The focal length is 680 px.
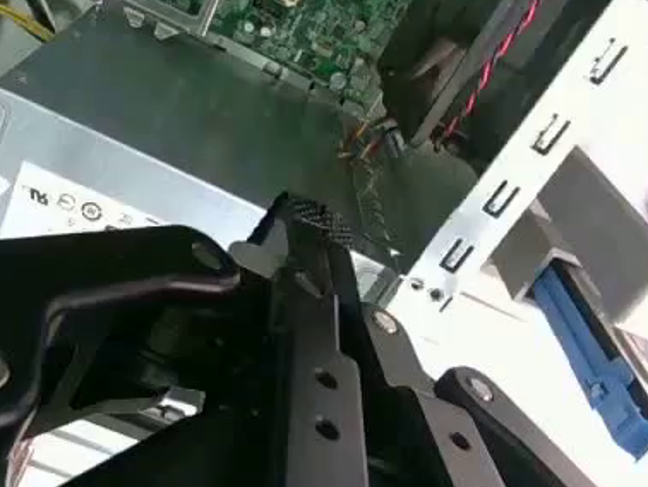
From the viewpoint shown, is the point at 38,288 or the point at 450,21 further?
the point at 450,21

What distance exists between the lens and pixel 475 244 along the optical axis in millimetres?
210

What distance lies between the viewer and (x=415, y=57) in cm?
25.7

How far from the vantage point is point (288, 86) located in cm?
33.7

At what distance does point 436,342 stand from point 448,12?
0.254 meters

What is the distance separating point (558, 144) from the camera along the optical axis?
0.194 meters

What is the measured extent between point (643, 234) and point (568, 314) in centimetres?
7.6

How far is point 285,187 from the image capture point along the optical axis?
239 millimetres

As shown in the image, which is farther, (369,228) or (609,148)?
(609,148)

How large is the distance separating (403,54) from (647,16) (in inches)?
4.18

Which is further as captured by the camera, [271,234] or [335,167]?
[335,167]

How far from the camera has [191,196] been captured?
0.702 feet

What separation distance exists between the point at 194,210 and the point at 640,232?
0.177m

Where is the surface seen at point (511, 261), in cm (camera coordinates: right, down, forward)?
(10.4, 1.0, 39.2)

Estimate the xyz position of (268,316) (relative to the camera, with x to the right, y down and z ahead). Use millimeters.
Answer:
(-9, 12, 110)

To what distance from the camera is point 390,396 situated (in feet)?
0.342

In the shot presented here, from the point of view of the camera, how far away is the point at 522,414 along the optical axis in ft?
0.382
